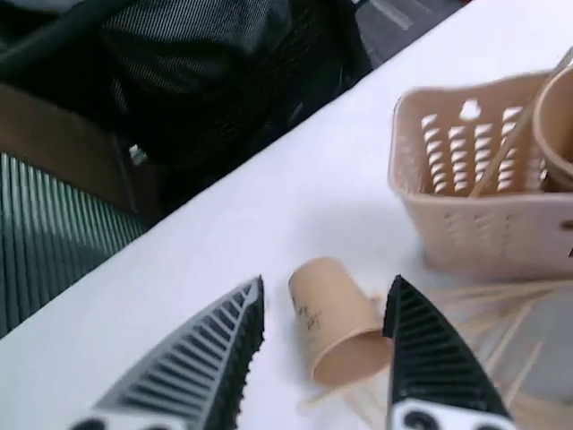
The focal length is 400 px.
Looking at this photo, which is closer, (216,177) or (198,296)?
(198,296)

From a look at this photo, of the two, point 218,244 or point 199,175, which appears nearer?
point 218,244

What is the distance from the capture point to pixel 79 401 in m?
0.45

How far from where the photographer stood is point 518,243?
0.24m

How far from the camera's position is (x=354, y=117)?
445 millimetres

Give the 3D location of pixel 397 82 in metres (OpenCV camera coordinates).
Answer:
(0.119, -0.144, 0.441)

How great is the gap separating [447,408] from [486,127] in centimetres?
22.3

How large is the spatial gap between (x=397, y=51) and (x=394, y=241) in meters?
1.21

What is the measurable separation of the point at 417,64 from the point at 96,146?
1.06 metres

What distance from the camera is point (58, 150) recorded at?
1.03m

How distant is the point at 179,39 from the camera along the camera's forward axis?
0.57m

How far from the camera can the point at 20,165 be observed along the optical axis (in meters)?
0.93

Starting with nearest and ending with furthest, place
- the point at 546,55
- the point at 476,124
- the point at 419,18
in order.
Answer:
the point at 476,124
the point at 546,55
the point at 419,18

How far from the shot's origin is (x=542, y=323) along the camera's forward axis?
11.82 inches

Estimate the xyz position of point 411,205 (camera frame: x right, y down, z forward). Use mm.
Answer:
(68, -6, 221)

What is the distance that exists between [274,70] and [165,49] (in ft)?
0.65

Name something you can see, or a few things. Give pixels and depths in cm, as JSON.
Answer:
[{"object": "tipped cup", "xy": [336, 323], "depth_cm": 28.7}, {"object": "single stick", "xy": [506, 148], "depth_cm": 24.3}]

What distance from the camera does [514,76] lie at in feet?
0.71
